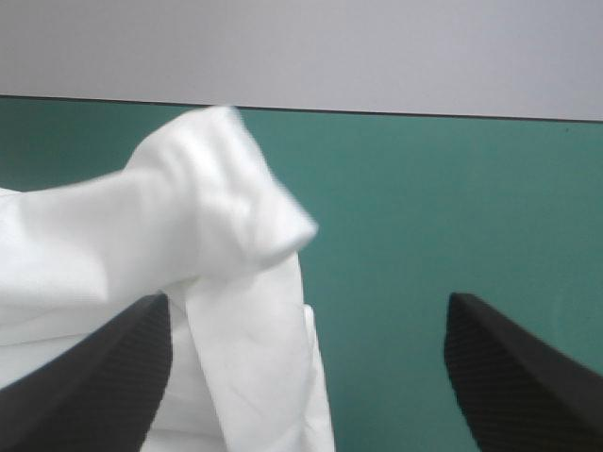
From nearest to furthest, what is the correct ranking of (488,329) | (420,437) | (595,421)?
1. (595,421)
2. (488,329)
3. (420,437)

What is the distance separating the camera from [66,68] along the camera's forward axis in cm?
29.0

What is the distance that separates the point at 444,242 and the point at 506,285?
1.54 inches

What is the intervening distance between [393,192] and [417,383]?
105mm

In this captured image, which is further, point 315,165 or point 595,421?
point 315,165

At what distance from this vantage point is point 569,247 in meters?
0.270

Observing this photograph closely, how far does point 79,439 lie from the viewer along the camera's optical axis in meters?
0.078

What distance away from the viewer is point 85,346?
0.093 metres

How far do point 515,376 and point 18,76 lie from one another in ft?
1.031

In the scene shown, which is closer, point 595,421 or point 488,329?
point 595,421

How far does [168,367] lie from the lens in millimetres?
122

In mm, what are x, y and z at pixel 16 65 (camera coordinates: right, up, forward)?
(-177, 100, 288)

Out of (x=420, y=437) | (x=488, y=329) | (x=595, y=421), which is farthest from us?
(x=420, y=437)

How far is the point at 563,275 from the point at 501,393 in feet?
0.656

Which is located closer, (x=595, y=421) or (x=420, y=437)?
(x=595, y=421)

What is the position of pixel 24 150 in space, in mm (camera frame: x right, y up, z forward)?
(-160, 44, 269)

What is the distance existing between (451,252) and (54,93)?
25.4 cm

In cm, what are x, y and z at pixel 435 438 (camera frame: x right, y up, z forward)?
(6.3, -10.0, 22.8)

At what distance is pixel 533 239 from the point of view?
27.0 centimetres

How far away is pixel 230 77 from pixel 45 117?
0.370 feet

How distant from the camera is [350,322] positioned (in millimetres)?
245

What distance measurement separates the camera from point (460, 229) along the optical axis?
26.9 cm

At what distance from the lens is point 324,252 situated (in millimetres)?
258
